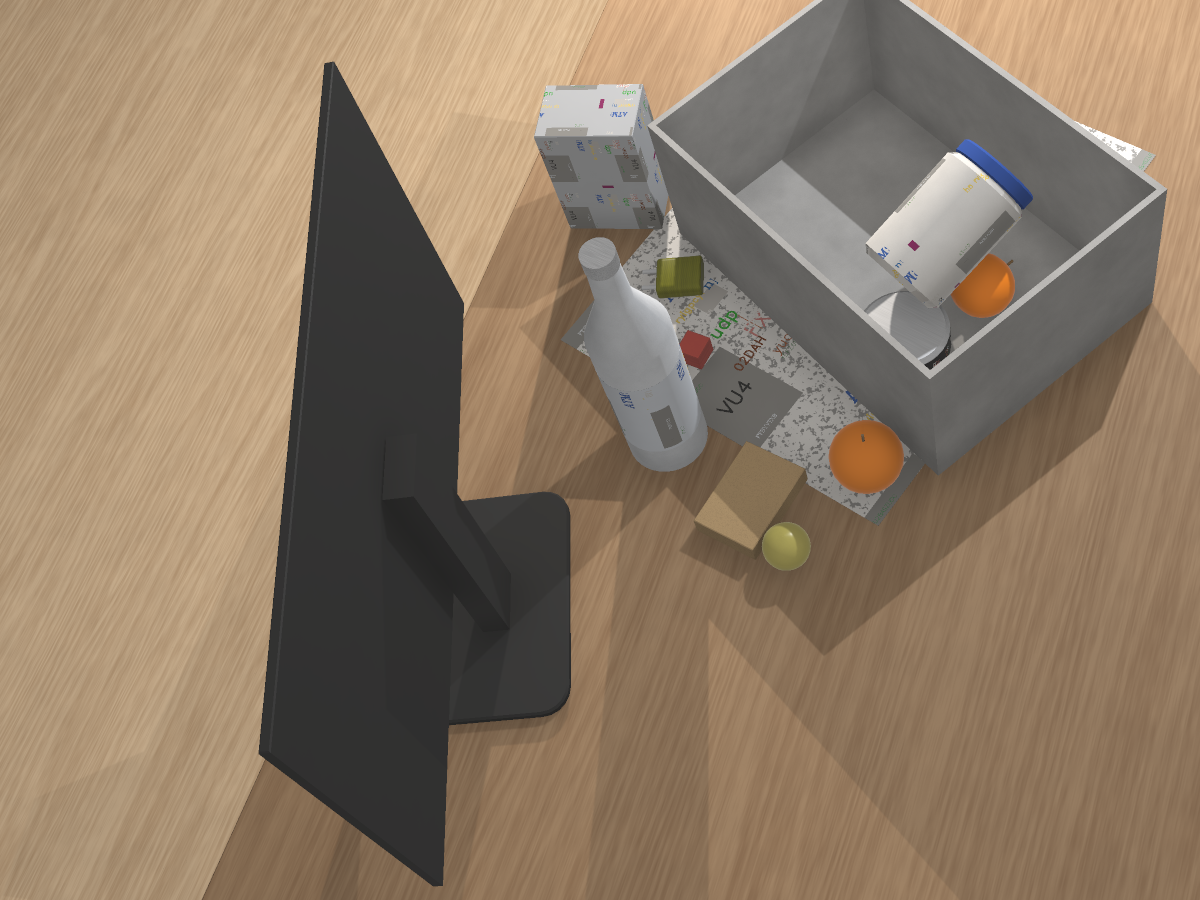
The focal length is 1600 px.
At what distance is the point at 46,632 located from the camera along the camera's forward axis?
2.51 meters

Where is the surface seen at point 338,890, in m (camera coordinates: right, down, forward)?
(-0.225, 0.378, 1.370)

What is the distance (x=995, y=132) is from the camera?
1488mm

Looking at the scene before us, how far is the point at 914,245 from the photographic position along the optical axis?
4.582 ft

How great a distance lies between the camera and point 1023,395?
142.4cm

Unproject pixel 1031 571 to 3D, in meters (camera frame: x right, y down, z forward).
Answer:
(0.369, 0.104, 1.367)

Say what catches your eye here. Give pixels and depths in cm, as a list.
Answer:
- monitor [395, 526]: 124.2 cm
- plug [678, 277]: 157.0 cm

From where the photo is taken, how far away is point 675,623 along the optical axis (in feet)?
4.65

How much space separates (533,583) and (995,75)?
2.018ft

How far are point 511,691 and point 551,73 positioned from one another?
1.68 metres

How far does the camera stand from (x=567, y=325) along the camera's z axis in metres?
1.60

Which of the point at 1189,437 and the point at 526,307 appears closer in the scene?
the point at 1189,437

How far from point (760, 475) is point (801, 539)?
83mm

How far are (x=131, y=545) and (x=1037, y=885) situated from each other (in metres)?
1.72

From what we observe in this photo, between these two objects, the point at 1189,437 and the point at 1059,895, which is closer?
the point at 1059,895

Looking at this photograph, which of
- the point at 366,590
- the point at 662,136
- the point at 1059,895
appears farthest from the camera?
the point at 662,136

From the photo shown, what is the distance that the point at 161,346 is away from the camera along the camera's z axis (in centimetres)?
273.8

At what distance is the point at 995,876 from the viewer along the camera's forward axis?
4.117 ft
